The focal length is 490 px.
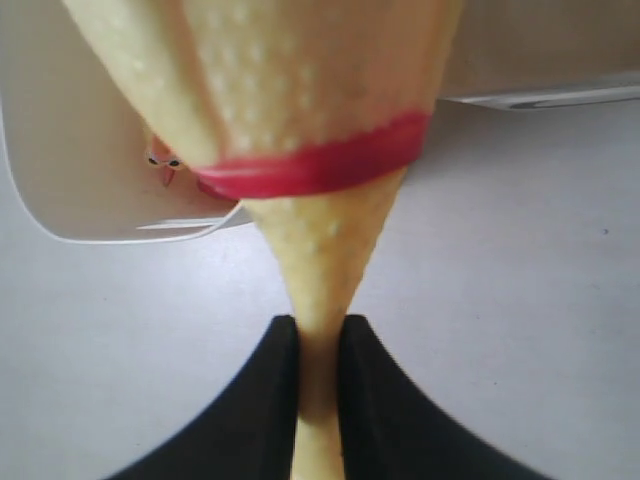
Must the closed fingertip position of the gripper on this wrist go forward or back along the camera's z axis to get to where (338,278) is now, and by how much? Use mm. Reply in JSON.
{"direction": "back", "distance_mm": 23}

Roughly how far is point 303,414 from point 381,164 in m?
0.058

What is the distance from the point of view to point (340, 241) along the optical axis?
0.296 ft

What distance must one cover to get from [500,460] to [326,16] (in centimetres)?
6.1

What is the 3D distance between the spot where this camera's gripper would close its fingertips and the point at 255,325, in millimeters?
261

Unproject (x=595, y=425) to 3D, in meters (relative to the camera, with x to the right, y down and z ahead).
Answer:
(0.140, 0.105, 0.253)

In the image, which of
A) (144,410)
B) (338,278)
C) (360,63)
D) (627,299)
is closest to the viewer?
(360,63)

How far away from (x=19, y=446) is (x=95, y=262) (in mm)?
293

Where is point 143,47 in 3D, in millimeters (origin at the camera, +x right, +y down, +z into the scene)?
(-24, -24, 69)

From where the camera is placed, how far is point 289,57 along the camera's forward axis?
67 millimetres

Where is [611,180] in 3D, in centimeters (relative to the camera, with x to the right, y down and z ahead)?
(14.1, -1.9, 24.0)

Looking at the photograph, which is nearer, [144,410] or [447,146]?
[447,146]

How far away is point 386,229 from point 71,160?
0.603 ft

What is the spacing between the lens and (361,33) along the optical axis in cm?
6.7

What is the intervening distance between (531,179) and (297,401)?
20.3 cm

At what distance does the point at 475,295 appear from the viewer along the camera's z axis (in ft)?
0.918

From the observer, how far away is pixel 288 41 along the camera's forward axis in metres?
0.066

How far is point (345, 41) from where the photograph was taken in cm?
6.7

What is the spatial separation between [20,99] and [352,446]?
0.829 ft

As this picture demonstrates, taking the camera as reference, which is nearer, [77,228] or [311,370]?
[311,370]

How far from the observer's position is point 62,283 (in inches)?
20.05

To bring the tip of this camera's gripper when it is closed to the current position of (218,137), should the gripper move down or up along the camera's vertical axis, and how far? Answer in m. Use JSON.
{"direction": "up", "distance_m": 0.045}

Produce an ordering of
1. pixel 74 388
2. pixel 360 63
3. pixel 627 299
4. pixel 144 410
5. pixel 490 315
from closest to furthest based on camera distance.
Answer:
1. pixel 360 63
2. pixel 627 299
3. pixel 490 315
4. pixel 144 410
5. pixel 74 388

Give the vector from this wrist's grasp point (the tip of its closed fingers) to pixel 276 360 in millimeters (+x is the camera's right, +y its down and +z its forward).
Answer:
(-7, -5, -28)

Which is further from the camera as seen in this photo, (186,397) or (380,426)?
(186,397)

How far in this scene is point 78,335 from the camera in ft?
1.641

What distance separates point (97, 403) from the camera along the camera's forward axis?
1.612 ft
